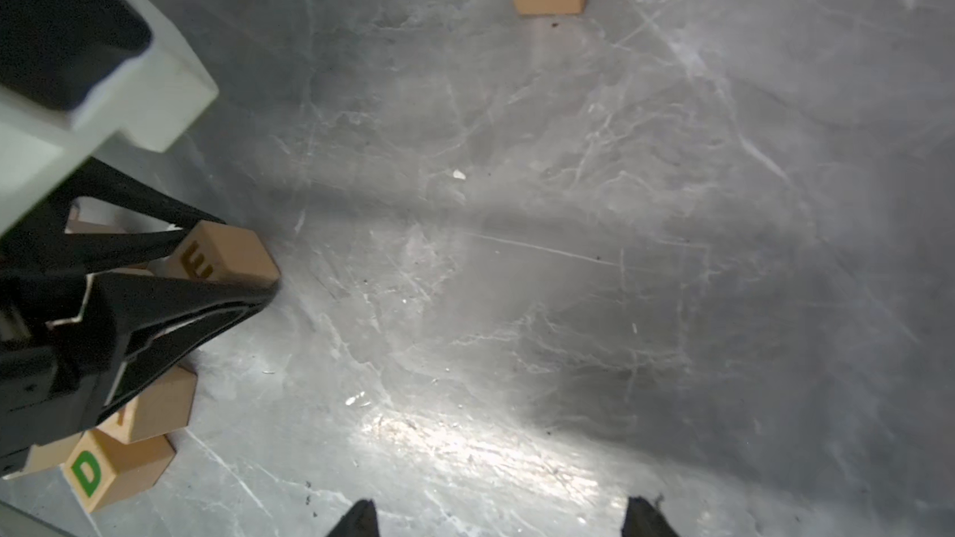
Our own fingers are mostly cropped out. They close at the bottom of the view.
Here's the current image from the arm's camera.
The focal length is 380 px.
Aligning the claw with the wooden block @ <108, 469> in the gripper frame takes 198 mm to the left and 71 mm down.
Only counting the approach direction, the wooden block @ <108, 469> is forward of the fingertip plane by 75 mm.
